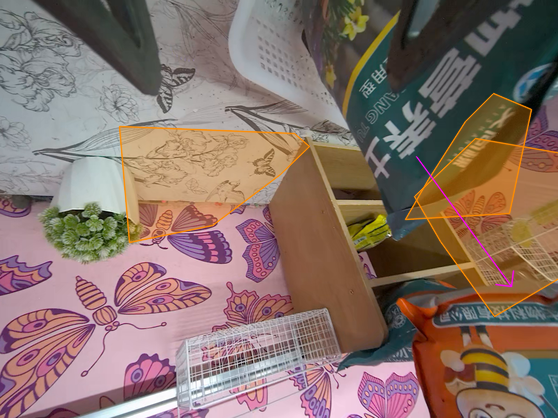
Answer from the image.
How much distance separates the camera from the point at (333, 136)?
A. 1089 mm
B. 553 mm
B
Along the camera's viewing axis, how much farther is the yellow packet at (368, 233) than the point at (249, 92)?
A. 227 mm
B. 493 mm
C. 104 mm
C
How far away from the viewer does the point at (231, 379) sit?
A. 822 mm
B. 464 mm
B
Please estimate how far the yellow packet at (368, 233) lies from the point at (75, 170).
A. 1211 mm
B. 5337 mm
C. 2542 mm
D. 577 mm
D
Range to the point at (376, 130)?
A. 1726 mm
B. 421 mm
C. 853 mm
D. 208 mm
D
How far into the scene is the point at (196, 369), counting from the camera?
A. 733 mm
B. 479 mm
B
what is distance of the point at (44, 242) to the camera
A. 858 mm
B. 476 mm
B
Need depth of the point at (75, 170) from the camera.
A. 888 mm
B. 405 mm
B
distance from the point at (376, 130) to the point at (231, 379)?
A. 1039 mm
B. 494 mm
B
